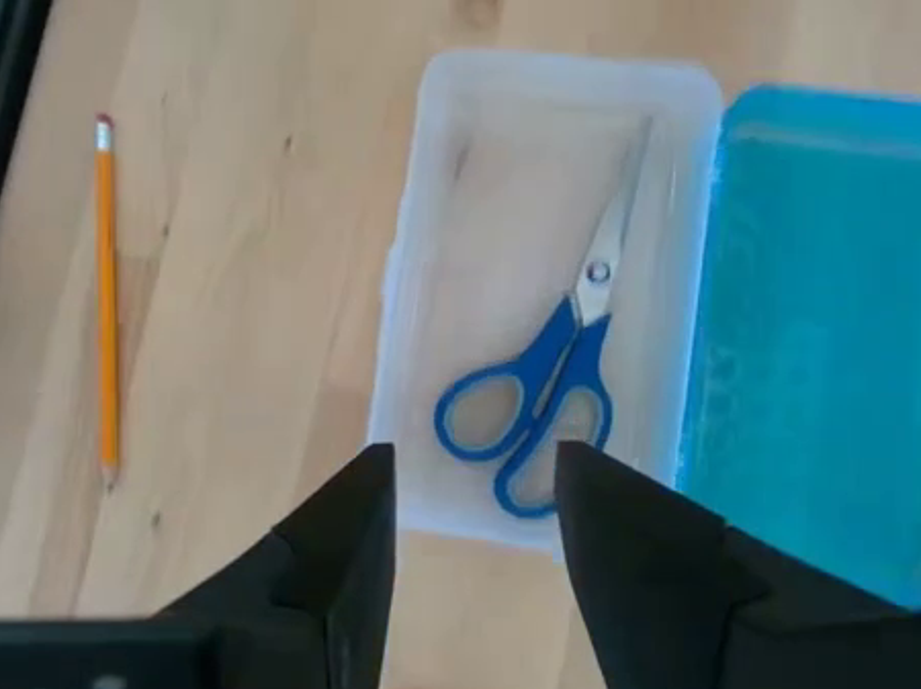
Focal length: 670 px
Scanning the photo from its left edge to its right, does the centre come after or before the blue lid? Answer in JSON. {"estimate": "before"}
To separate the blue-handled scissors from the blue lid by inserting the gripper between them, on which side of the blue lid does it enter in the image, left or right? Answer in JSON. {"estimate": "left"}
